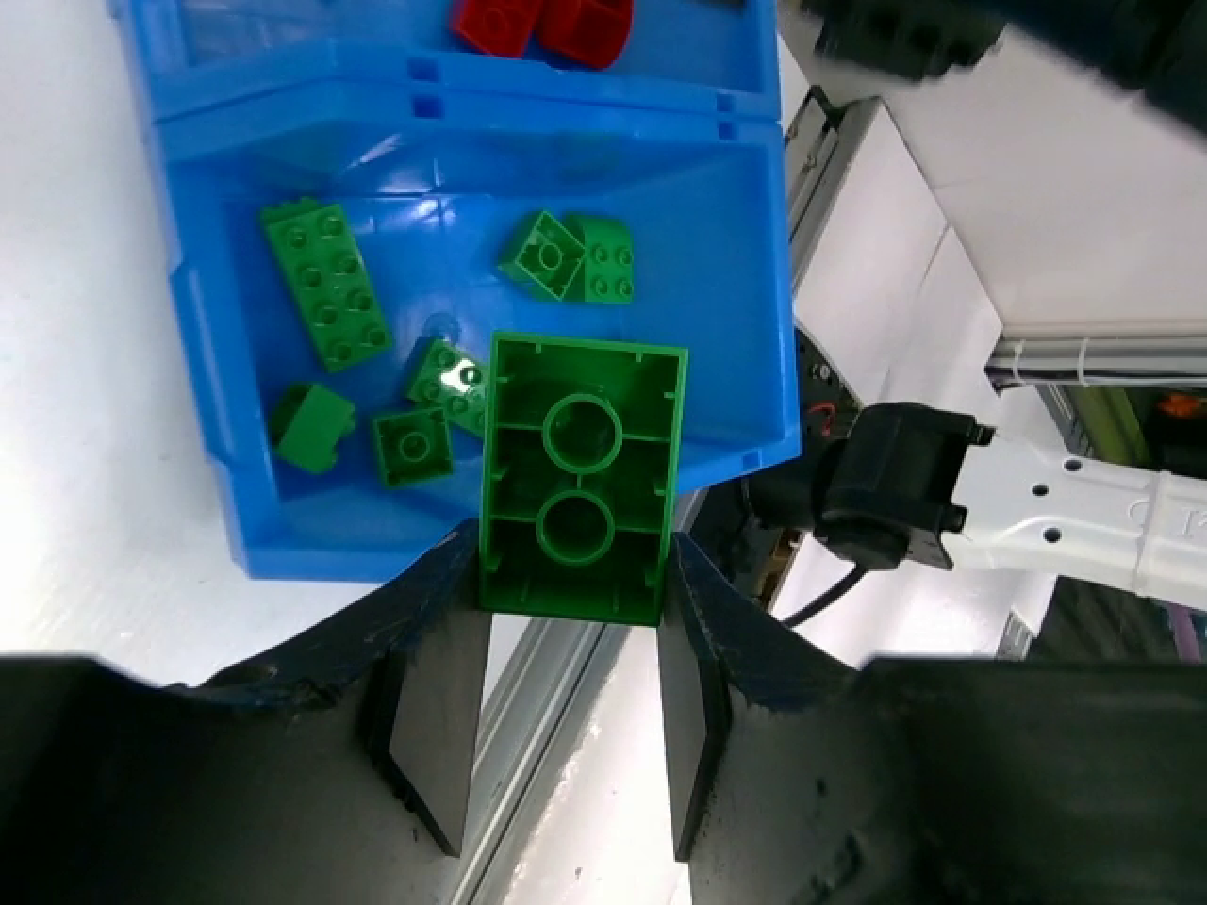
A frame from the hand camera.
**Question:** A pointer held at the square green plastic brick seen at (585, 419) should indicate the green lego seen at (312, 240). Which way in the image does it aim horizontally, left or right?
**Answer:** left

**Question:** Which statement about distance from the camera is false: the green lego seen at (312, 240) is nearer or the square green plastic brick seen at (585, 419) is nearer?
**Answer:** the green lego is nearer

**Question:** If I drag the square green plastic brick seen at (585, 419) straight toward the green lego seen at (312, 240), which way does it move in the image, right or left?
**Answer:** left

